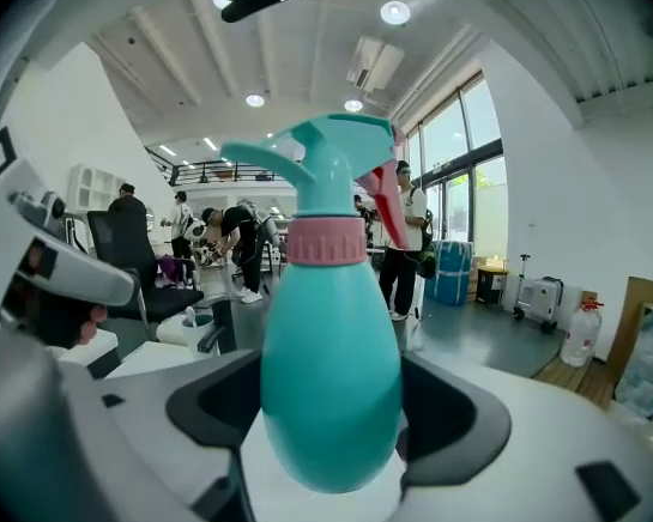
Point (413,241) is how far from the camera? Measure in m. approx. 1.555m
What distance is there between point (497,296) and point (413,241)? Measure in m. approx. 1.700m
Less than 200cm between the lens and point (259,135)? no
